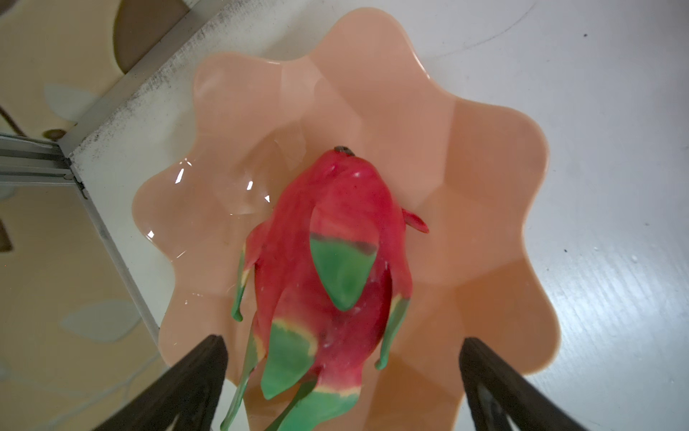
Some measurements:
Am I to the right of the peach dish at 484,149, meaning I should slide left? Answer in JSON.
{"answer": false}

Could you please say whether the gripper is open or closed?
Open

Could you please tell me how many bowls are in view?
One

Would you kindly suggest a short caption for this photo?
Dragon fruit in a scalloped peach bowl

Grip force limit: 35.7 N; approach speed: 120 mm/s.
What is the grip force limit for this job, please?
35.7 N

